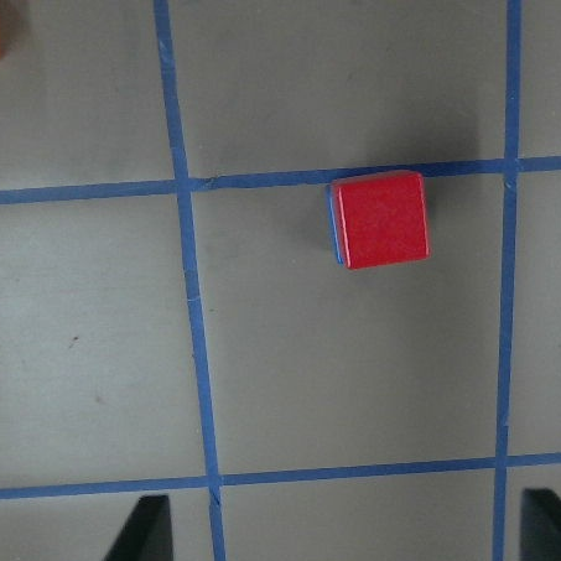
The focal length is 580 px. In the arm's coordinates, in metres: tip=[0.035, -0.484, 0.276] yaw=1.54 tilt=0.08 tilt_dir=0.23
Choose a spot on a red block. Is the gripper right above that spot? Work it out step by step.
Red block: pixel (378, 211)
Going straight down, the gripper lands at: (308, 305)
Offset right in the picture ≈ 0.044 m
Offset up in the picture ≈ 0.072 m
Picture right, in the arm's axes = (cos(yaw), sin(yaw)) = (cos(1.54), sin(1.54)) = (0.031, 1.000)
Picture up, in the arm's axes = (-sin(yaw), cos(yaw)) = (-1.000, 0.031)
Move = offset right * picture right + offset up * picture up = 0.044 * (0.031, 1.000) + 0.072 * (-1.000, 0.031) = (-0.071, 0.046) m
Target = tip + move = (0.035, -0.484) + (-0.071, 0.046) = (-0.036, -0.438) m
Distance to move = sqrt((-0.071)^2 + 0.046^2) = 0.085 m
Lined up (within 0.02 m)? 0.085 >= 0.02, so no
